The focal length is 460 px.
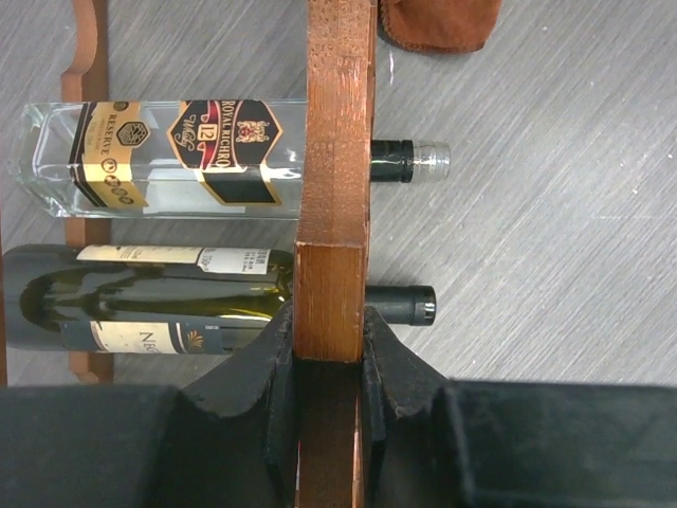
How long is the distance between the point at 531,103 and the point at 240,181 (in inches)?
8.78

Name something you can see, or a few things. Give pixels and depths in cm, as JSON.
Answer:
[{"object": "wine rack", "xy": [336, 105], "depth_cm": 11.5}]

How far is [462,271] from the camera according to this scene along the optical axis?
13.98 inches

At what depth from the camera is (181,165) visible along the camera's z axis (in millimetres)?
269

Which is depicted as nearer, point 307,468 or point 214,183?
point 307,468

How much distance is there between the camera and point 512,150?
34.3 cm

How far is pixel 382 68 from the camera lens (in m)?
0.34

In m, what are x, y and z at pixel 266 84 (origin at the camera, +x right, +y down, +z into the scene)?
(-0.056, -0.131, 0.351)

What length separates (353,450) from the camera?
0.11m

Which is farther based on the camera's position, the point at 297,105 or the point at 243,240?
the point at 243,240

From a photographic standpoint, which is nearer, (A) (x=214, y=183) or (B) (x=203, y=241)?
(A) (x=214, y=183)

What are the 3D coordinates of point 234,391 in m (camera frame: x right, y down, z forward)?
(-0.018, 0.023, 0.078)

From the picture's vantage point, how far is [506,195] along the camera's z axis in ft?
1.14

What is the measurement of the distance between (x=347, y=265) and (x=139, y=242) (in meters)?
0.31

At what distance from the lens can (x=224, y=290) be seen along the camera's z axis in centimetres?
28.5

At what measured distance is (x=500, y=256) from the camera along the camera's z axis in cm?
35.2

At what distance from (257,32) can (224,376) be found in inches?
12.89

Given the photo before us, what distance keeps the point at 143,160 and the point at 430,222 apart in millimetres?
206
